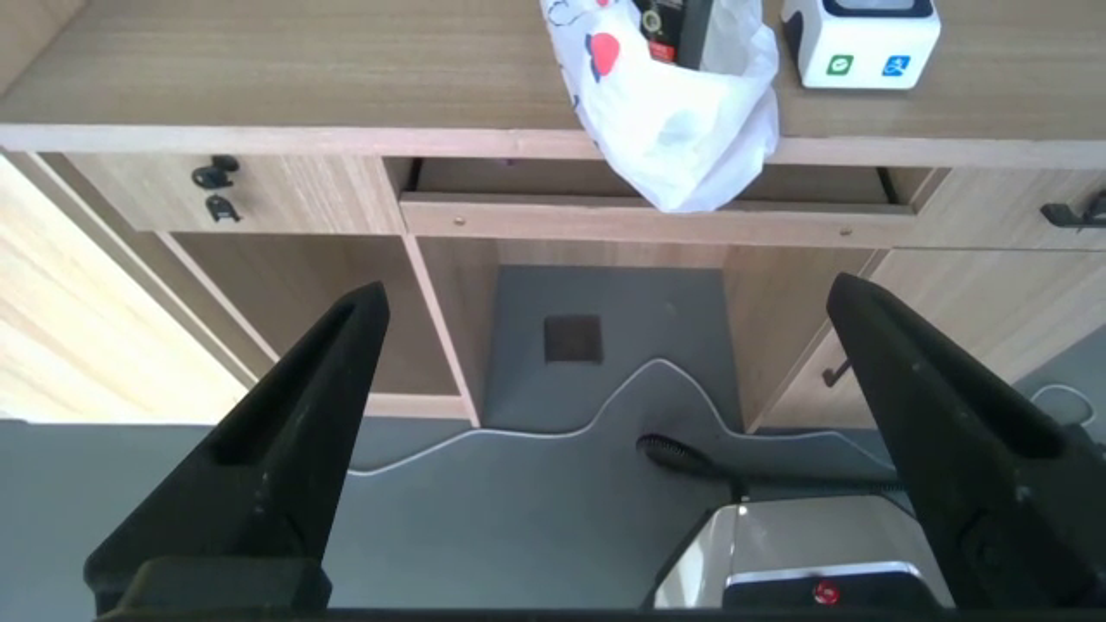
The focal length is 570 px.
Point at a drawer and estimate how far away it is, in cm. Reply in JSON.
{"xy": [320, 192], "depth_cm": 55.2}
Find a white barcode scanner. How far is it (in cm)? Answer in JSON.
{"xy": [861, 42], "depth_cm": 45.6}
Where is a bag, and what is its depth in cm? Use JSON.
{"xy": [681, 123], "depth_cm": 37.4}
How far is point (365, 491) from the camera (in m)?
1.03
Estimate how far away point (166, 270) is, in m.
0.68
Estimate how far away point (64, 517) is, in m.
1.02
